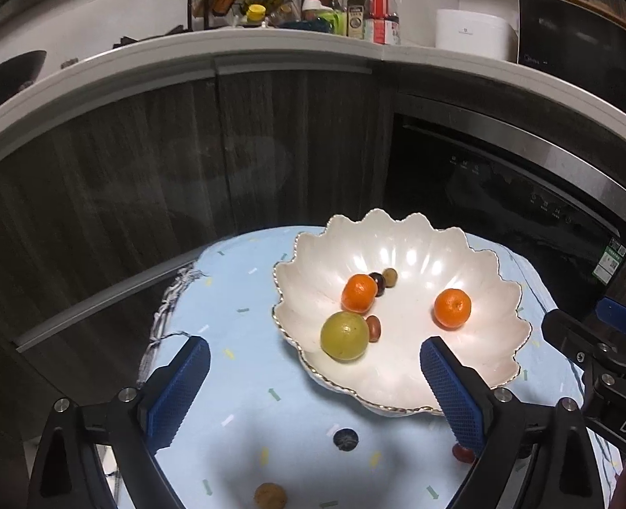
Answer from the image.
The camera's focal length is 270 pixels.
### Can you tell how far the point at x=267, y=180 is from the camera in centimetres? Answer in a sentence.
The distance from the camera to the point at x=267, y=180 is 51.4 cm.

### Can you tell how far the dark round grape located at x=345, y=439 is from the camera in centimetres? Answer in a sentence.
The distance from the camera to the dark round grape located at x=345, y=439 is 19.0 cm.

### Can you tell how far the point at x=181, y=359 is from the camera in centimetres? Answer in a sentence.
The distance from the camera to the point at x=181, y=359 is 8.4 cm.

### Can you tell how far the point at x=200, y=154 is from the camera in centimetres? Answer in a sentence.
The distance from the camera to the point at x=200, y=154 is 40.3 cm.

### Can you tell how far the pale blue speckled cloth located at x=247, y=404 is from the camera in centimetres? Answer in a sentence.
The distance from the camera to the pale blue speckled cloth located at x=247, y=404 is 22.3 cm.

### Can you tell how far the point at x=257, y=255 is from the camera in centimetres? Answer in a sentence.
The distance from the camera to the point at x=257, y=255 is 39.9 cm.

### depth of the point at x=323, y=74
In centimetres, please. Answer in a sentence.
Looking through the camera, the point at x=323, y=74 is about 45.0 cm away.

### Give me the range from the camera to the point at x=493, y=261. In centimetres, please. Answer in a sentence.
From where the picture was taken, the point at x=493, y=261 is about 29.2 cm away.

